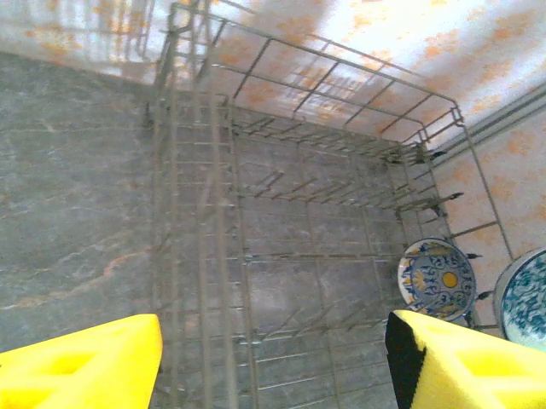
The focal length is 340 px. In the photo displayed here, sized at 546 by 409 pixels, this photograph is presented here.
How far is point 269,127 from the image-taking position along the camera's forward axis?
1.904ft

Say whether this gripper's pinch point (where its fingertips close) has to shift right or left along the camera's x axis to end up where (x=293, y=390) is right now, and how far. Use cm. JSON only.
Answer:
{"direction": "right", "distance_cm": 3.1}

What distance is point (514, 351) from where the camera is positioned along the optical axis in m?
0.07

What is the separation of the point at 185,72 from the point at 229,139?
115mm

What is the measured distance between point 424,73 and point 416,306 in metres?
0.38

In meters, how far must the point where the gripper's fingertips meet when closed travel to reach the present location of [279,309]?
0.38

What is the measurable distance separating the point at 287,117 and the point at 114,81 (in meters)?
0.29

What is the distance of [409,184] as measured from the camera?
694mm

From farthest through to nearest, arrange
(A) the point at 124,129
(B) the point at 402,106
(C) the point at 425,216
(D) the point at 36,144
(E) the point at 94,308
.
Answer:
(C) the point at 425,216 > (B) the point at 402,106 > (A) the point at 124,129 > (D) the point at 36,144 > (E) the point at 94,308

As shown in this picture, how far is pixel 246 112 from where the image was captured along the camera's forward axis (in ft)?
1.87

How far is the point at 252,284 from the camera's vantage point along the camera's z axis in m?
0.45

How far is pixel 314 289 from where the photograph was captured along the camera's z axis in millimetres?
495

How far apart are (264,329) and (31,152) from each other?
356 mm

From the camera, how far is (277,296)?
0.46 meters

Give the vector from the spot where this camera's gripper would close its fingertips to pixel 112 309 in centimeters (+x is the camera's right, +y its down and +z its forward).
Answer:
(-17.3, 8.0, 27.2)

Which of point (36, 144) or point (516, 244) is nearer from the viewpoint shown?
point (36, 144)

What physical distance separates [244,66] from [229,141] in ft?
0.37

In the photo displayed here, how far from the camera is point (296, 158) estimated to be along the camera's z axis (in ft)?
1.90

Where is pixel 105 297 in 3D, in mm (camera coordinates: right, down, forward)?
(-180, 102, 367)

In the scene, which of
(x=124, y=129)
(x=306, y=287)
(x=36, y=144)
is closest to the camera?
(x=36, y=144)

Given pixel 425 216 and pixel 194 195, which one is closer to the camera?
pixel 194 195

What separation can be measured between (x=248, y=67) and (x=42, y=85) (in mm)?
275

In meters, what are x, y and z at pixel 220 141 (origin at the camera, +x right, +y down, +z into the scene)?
(-0.075, -0.098, 0.520)

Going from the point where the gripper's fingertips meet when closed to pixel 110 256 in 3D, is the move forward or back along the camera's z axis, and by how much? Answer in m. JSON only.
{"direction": "forward", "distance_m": 0.292}

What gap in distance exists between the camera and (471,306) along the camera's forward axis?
1.514ft

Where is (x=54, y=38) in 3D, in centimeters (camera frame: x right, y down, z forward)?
(-26.8, -20.8, 41.5)

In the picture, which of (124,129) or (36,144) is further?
(124,129)
